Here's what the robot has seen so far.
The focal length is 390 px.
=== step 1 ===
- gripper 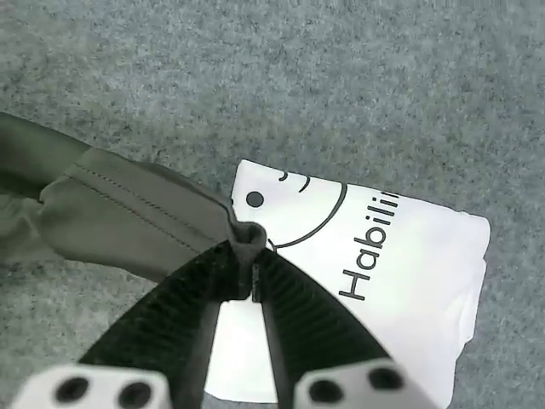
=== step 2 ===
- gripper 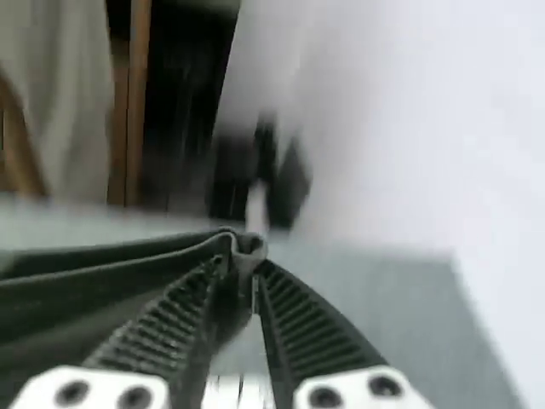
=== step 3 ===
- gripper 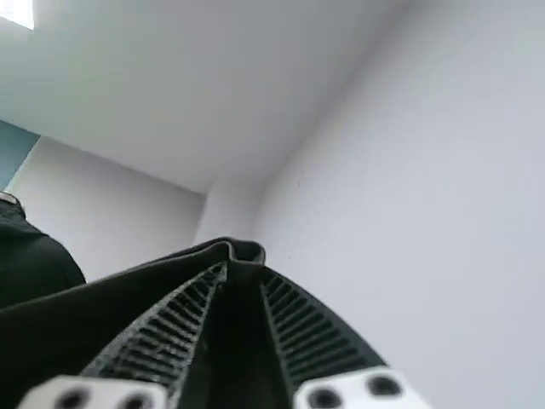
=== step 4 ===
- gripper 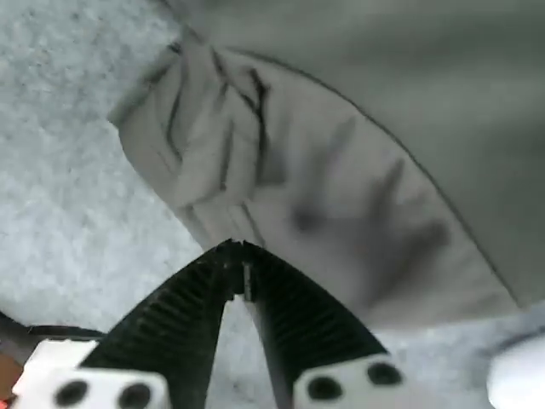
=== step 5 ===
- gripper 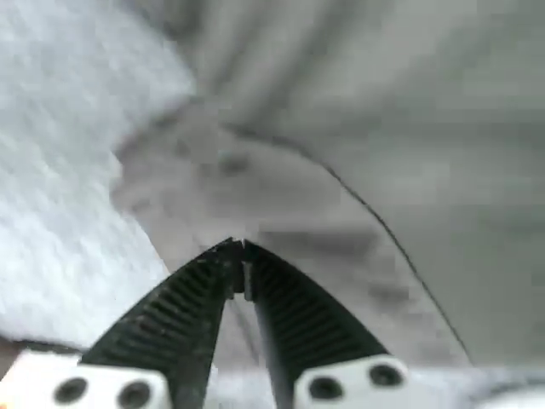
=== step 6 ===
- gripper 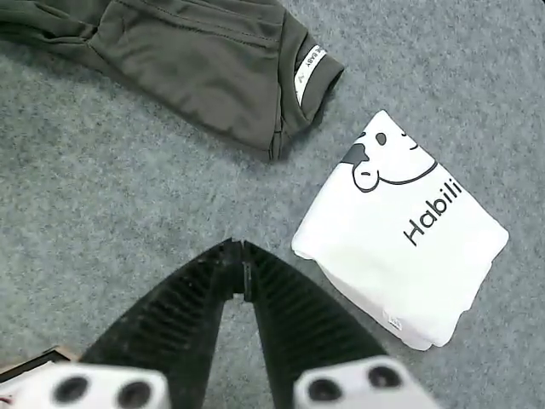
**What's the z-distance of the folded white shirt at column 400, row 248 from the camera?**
31.4 centimeters

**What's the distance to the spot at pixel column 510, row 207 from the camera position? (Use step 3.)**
37.0 centimeters

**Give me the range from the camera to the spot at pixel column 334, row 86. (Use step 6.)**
31.5 centimeters

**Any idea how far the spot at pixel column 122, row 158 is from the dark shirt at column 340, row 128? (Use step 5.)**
7.0 centimeters

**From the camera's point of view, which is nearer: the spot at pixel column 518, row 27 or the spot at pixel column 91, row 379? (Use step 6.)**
the spot at pixel column 91, row 379

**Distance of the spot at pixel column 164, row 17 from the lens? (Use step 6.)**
26.1 centimeters

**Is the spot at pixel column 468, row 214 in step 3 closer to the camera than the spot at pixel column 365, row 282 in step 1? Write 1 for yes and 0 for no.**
0

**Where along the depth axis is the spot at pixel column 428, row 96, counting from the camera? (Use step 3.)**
57.1 centimeters

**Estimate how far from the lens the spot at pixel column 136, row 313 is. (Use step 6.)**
9.7 centimeters

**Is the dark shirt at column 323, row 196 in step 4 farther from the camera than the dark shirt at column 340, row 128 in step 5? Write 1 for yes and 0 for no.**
1

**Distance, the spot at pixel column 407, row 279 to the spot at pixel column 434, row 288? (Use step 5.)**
1.1 centimeters

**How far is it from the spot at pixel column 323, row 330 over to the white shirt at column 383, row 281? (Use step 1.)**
16.0 centimeters

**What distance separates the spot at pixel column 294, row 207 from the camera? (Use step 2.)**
131.4 centimeters

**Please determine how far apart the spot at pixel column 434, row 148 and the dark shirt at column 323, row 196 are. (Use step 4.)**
3.8 centimeters

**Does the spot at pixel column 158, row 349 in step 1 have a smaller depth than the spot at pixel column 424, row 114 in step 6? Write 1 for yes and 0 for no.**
1

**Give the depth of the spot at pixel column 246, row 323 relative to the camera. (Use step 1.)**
23.2 centimeters

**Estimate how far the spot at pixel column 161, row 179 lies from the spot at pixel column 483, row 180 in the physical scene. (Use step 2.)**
121.9 centimeters

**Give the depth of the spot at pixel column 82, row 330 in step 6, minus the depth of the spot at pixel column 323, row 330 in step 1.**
17.0 centimeters

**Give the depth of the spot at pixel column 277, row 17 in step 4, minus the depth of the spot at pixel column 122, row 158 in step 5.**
-2.0 centimeters

